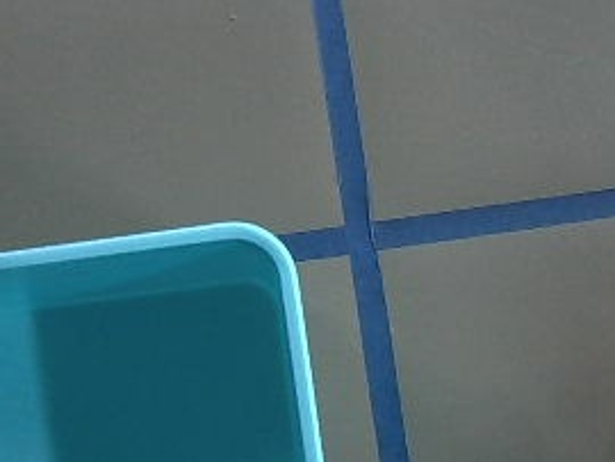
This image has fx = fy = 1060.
point (162, 301) observed depth	358mm
camera depth of point (103, 344)	359mm
point (12, 378) depth from viewpoint	359mm
Euclidean distance point (12, 378) to point (600, 144)	211mm
